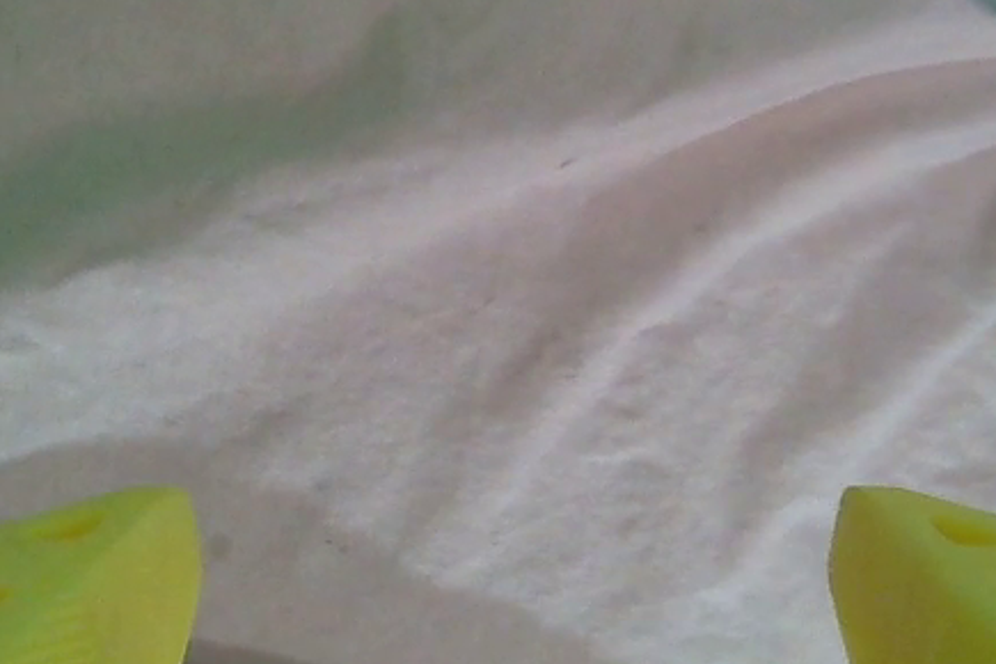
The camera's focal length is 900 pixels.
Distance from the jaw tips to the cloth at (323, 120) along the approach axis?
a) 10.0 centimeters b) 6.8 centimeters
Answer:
a) 10.0 centimeters
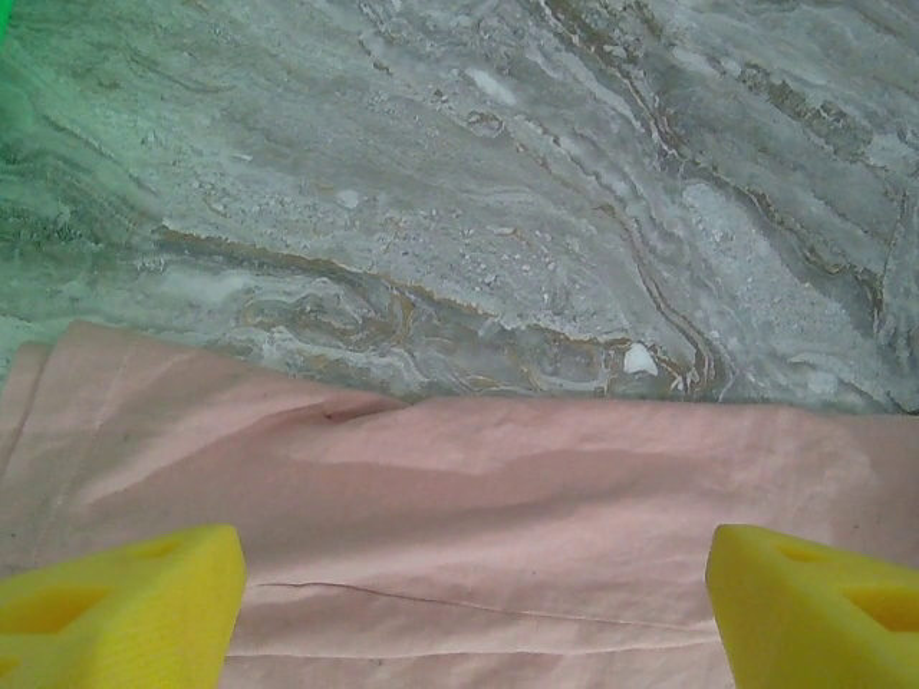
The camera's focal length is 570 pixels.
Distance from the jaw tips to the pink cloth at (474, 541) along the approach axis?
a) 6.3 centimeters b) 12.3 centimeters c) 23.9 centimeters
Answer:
b) 12.3 centimeters
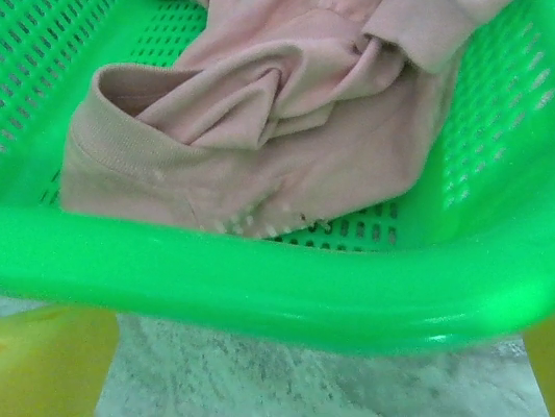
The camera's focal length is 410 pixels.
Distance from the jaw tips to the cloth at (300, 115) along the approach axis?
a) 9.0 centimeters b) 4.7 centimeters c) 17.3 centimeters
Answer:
a) 9.0 centimeters
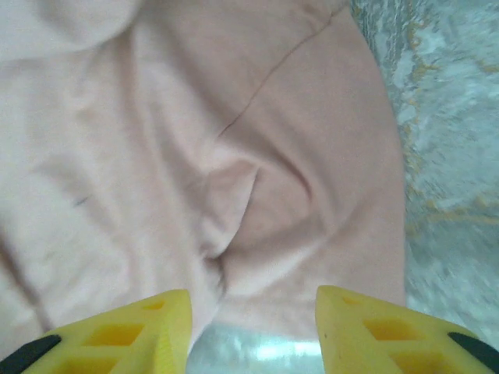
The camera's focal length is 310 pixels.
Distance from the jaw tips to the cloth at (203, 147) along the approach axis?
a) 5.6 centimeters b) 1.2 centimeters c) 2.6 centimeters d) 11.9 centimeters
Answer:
d) 11.9 centimeters
